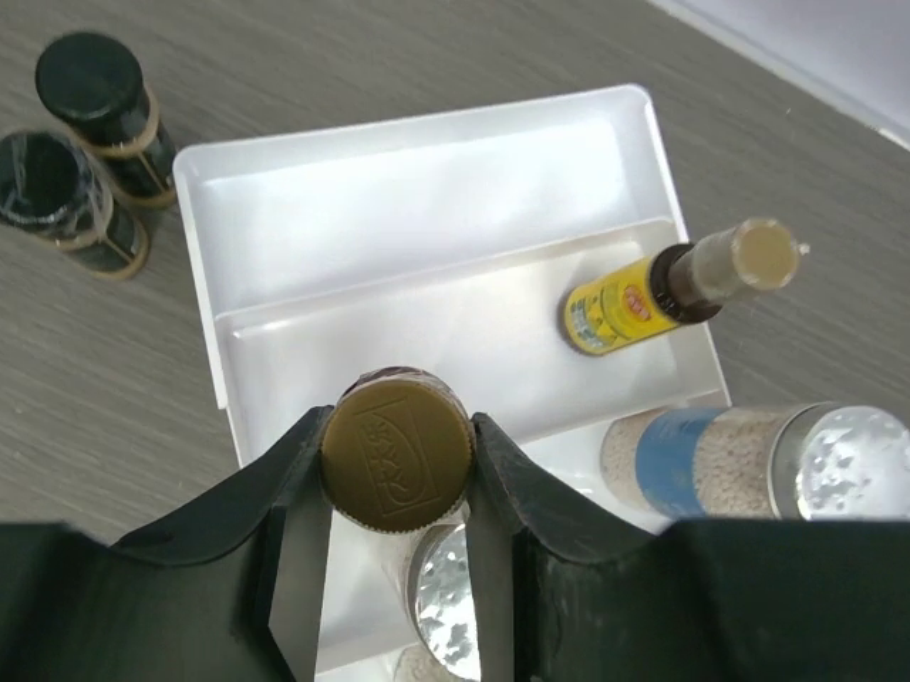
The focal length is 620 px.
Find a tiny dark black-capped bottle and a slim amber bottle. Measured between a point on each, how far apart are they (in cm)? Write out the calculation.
Tiny dark black-capped bottle: pixel (94, 93), depth: about 24.4 cm
Slim amber bottle: pixel (664, 291), depth: about 26.3 cm
Gap across the image: about 24.8 cm
Depth gap = 26.3 - 24.4 = 1.9 cm
Straight-line distance = sqrt(gap across the image^2 + depth gap^2) = sqrt(24.8^2 + 1.9^2) = 24.9 cm
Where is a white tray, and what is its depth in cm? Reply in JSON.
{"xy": [395, 240], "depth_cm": 36.0}
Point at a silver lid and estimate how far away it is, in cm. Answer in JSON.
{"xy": [848, 462], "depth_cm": 21.8}
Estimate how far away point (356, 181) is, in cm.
36.0
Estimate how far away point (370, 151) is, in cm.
35.7
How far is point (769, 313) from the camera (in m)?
0.393
